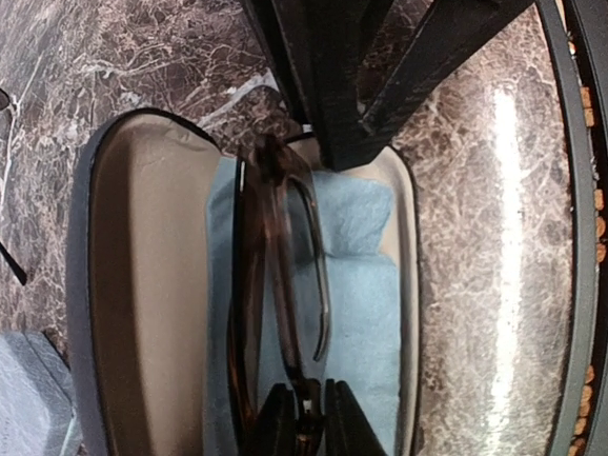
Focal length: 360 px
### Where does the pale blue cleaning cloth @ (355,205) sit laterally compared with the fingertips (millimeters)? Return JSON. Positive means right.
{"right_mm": 15}

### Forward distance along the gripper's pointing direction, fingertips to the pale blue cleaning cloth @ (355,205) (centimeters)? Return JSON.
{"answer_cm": 4.9}

